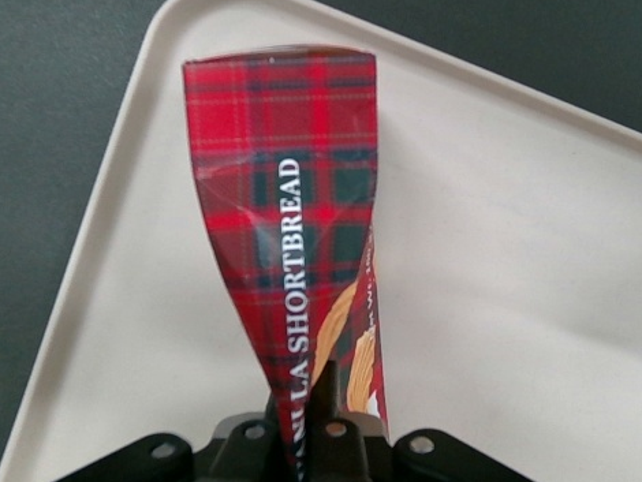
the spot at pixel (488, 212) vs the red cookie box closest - The red cookie box
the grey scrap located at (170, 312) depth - Not found
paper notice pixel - Not visible
